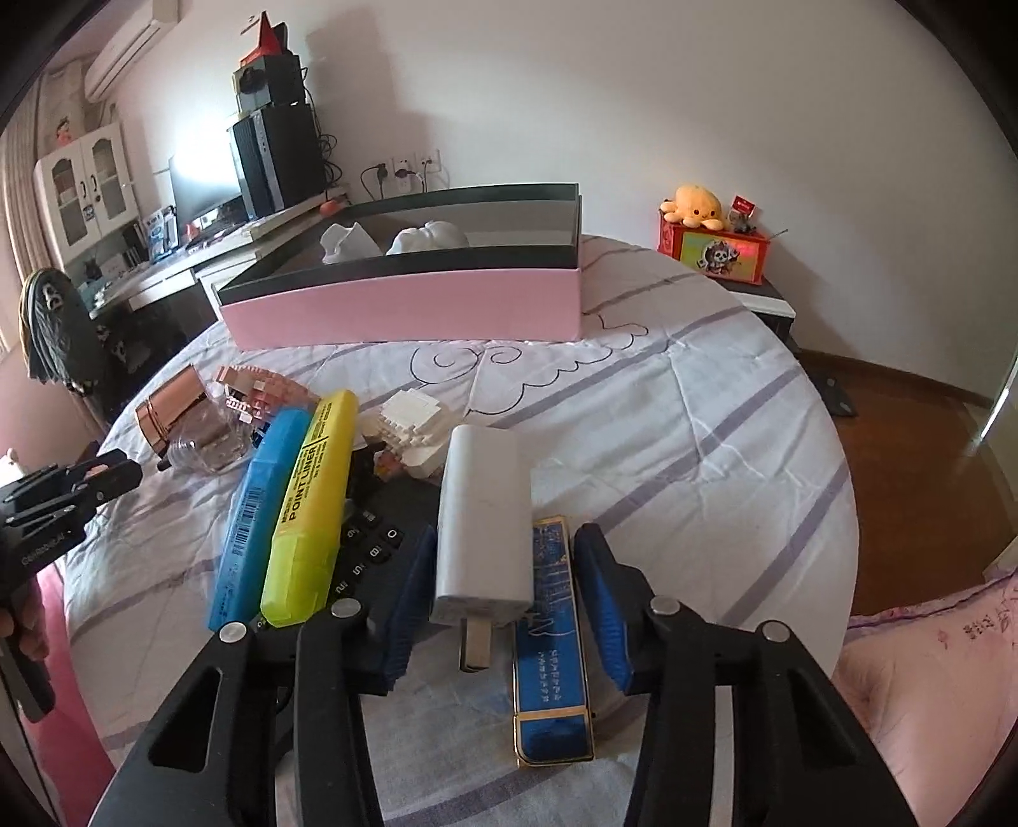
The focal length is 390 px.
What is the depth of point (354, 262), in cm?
21.2
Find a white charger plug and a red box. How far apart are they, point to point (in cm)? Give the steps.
White charger plug: at (485, 532), depth: about 9.9 cm
Red box: at (733, 256), depth: about 92.6 cm
Offset in the image plane: about 88.5 cm
Depth offset = 92.6 - 9.9 = 82.7 cm
Straight-line distance = sqrt(offset in the image plane^2 + depth offset^2) = sqrt(88.5^2 + 82.7^2) = 121.1 cm
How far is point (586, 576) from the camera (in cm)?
9.7
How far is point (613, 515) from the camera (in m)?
0.14
